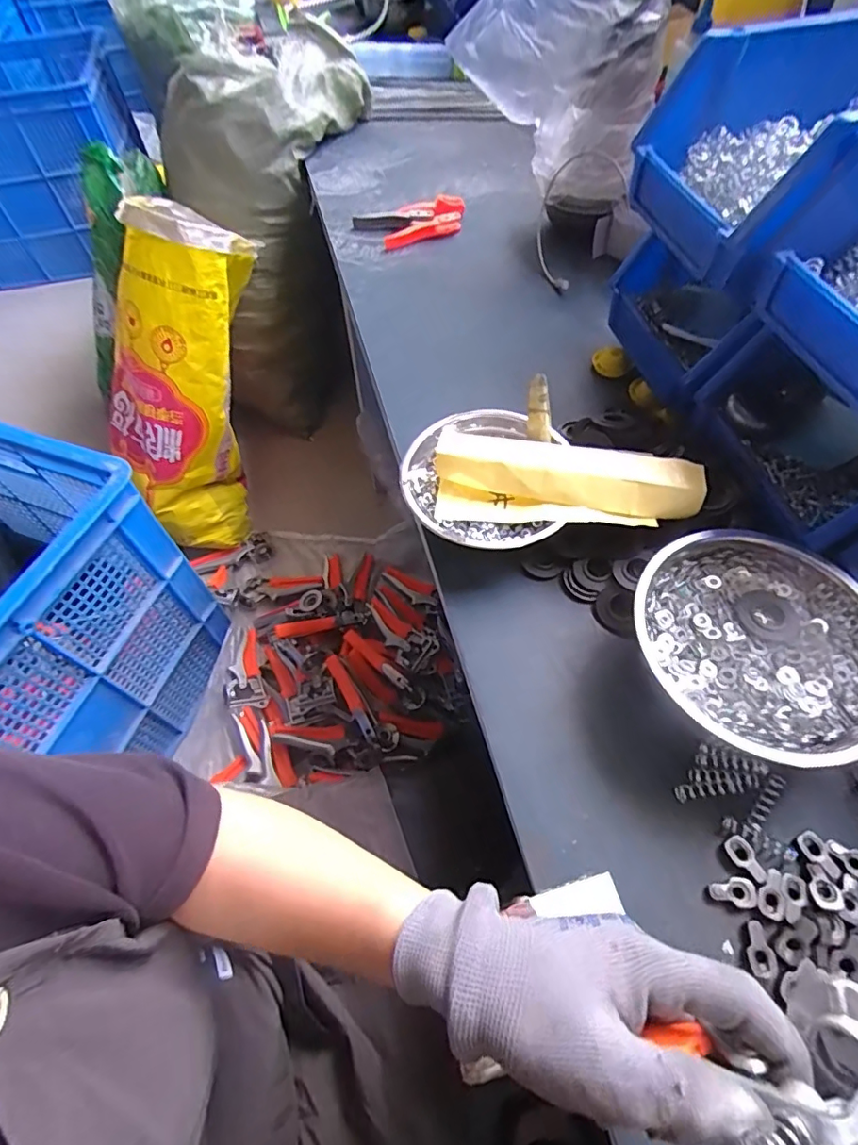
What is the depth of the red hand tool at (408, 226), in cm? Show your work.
Opposite edges: (353, 230), (463, 200)
Actual size across the line of sight ≈ 18.0 cm
Size in pixels = sqrt((463 - 353)^2 + (230 - 200)^2) = 114 px
Focal length ≈ 530 px
Distance from the camera = focal length * actual size / size in pixels = 530 * 18.0 / 114 = 83.7 cm
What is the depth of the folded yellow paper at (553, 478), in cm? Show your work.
Opposite edges: (436, 475), (707, 490)
Actual size across the line of sight ≈ 24.7 cm
Size in pixels = sqrt((707 - 436)^2 + (490 - 475)^2) = 271 px
Distance from the camera = focal length * actual size / size in pixels = 530 * 24.7 / 271 = 48.3 cm
